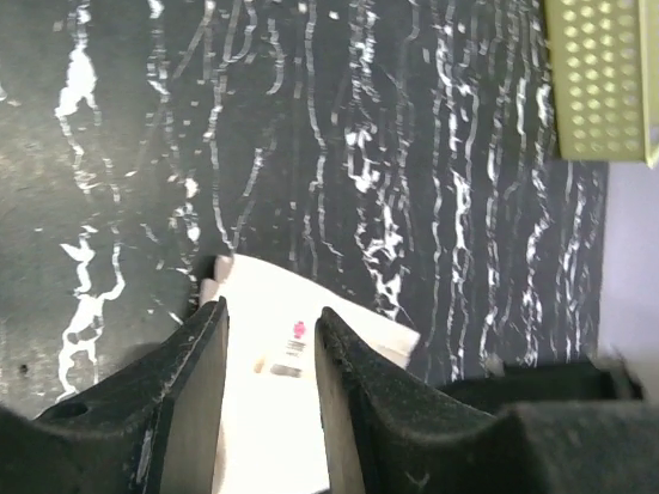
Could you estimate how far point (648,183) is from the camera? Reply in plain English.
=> The range from the camera to point (648,183) is 0.745 m.
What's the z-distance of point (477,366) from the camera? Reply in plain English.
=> From the lens, point (477,366) is about 0.486 m away.
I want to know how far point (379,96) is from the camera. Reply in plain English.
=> The depth at point (379,96) is 0.350 m.
